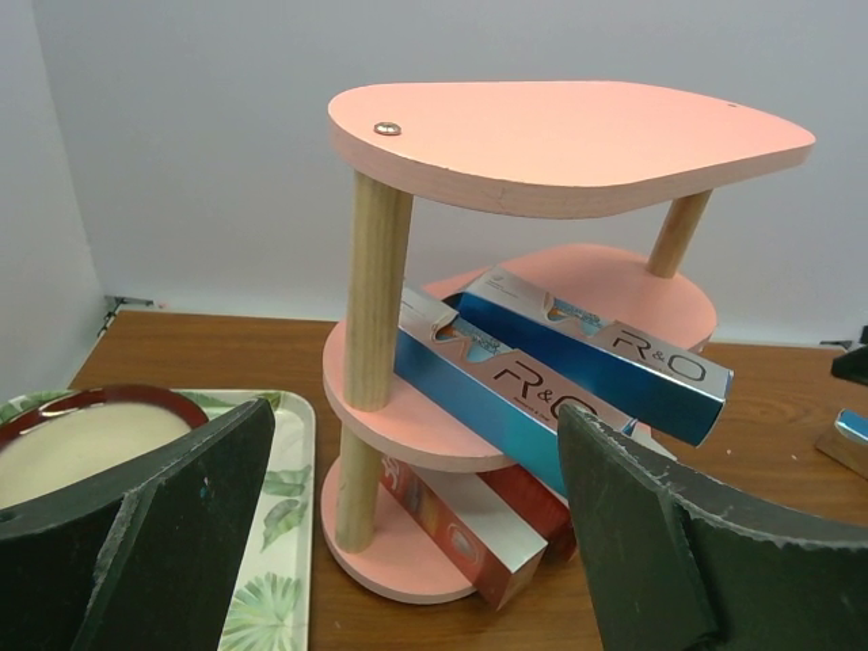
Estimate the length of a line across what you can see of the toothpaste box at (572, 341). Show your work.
Physical size ≈ 18.6 cm
Edge pixels: (464, 289), (720, 412)
Apparent size = √((720 - 464)² + (412 - 289)²) = 284 px
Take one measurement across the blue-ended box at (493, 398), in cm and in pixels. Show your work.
Physical size ≈ 5.7 cm
Edge pixels: (474, 430), (522, 351)
Apparent size = √((522 - 474)² + (430 - 351)²) = 92 px
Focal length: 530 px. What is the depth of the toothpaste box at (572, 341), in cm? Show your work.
Depth = focal length × physical size / apparent size = 530 × 18.6 / 284 = 34.7 cm
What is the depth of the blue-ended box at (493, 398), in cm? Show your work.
Depth = focal length × physical size / apparent size = 530 × 5.7 / 92 = 32.8 cm
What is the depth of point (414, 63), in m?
0.58
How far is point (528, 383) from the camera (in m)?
0.31
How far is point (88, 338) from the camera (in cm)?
67.3
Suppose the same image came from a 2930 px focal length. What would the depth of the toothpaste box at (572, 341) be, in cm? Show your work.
Depth = focal length × physical size / apparent size = 2930 × 18.6 / 284 = 191.9 cm
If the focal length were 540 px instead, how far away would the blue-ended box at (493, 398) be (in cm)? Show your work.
Depth = focal length × physical size / apparent size = 540 × 5.7 / 92 = 33.5 cm
